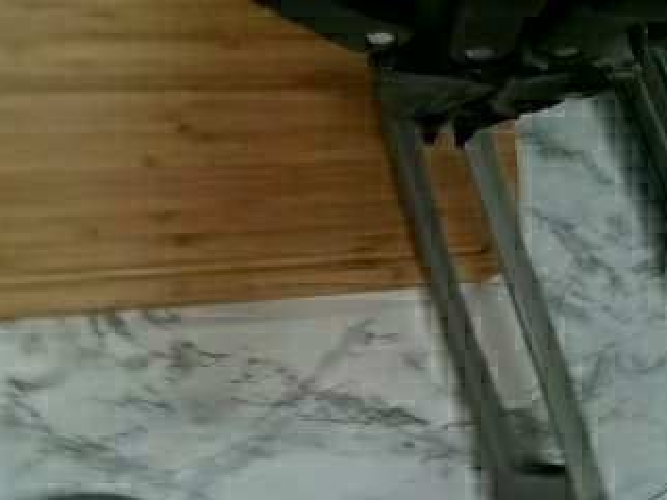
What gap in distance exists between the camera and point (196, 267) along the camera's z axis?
37.5cm

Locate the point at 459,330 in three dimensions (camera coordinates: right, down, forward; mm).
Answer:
(74, 47, 378)

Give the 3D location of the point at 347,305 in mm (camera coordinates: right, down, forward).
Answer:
(9, 35, 405)

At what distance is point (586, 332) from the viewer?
434 mm

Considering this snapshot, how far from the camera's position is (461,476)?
0.39 m

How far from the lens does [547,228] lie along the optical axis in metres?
0.45

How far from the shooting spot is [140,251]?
0.37m

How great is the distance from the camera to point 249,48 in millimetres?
420

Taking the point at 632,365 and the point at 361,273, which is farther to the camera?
the point at 632,365

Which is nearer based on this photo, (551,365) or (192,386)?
(551,365)

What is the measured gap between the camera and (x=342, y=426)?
15.15 inches

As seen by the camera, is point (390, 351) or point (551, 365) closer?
point (551, 365)

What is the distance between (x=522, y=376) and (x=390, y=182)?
151mm

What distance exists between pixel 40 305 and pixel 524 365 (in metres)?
0.30

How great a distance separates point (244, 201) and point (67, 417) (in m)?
0.16

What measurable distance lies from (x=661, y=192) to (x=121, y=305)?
37.7 cm

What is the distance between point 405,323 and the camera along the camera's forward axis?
1.343ft

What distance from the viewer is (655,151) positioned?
0.44 m

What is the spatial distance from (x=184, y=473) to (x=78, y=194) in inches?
6.70

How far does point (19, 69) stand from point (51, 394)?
19.4 centimetres

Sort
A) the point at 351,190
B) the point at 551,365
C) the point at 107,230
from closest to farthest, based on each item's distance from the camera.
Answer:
the point at 551,365 < the point at 107,230 < the point at 351,190

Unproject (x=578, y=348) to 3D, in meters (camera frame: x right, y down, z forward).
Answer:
(0.163, 0.066, 0.430)

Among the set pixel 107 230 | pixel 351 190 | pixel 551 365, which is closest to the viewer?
pixel 551 365
